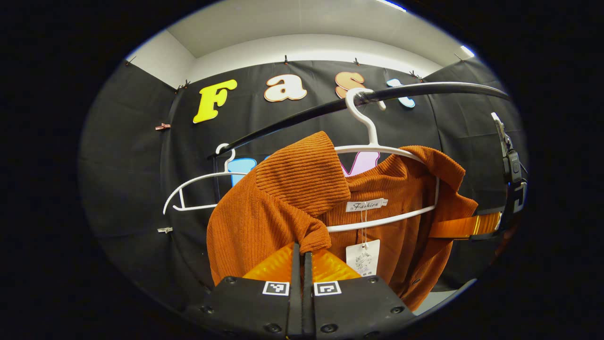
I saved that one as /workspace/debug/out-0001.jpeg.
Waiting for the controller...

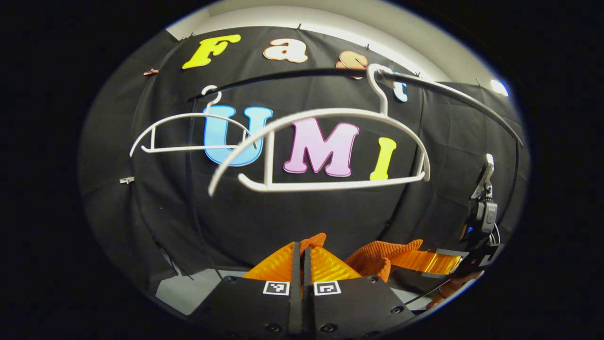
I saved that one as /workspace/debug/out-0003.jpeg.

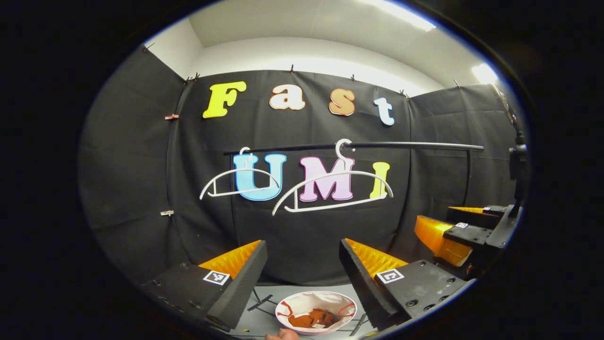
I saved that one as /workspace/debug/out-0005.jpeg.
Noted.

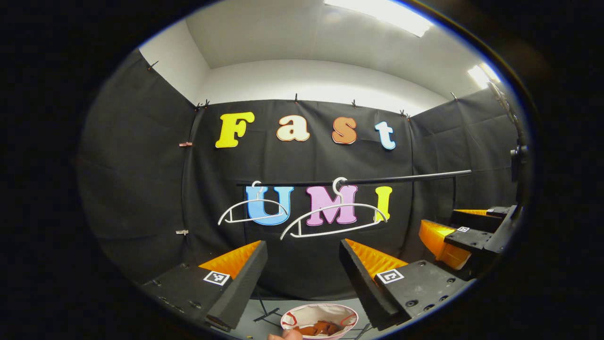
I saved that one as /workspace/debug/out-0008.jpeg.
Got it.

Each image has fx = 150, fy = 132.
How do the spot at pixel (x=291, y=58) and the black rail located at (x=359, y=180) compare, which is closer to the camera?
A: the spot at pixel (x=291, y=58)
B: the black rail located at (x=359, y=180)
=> B: the black rail located at (x=359, y=180)
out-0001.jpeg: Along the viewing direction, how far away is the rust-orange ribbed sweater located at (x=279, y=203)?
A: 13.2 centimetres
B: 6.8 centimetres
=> A: 13.2 centimetres
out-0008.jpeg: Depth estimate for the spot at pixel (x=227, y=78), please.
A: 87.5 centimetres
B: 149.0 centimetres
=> B: 149.0 centimetres
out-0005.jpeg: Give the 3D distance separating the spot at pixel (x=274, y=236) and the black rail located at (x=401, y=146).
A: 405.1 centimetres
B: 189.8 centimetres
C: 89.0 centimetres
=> C: 89.0 centimetres
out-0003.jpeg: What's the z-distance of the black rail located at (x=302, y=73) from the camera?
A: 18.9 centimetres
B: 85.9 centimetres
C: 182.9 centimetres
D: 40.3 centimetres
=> A: 18.9 centimetres
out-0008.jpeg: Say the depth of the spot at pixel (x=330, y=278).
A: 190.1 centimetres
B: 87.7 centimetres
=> B: 87.7 centimetres
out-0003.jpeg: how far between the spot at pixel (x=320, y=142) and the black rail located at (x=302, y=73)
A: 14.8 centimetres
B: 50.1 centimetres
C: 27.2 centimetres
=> B: 50.1 centimetres
